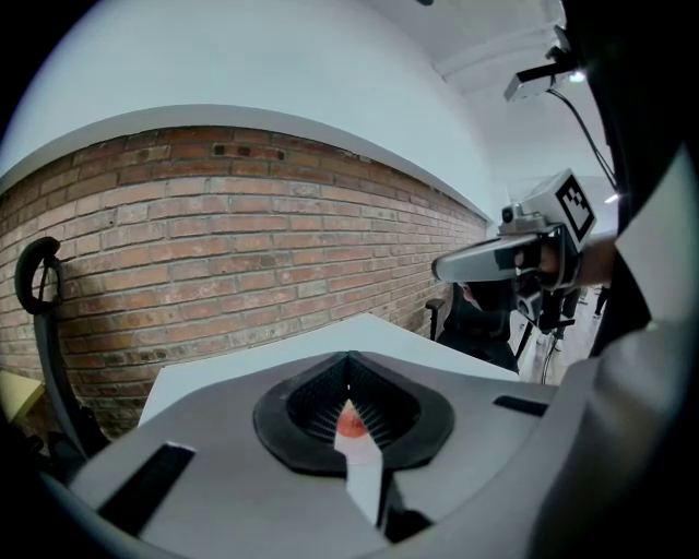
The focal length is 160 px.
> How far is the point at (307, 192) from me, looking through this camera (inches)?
19.8
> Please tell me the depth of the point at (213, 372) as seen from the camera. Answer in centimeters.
32.9
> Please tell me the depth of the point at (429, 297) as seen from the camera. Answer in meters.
1.106
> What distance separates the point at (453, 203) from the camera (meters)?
1.228
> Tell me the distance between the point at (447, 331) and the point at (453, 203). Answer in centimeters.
106.7
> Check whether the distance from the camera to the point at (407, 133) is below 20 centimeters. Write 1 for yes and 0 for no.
0
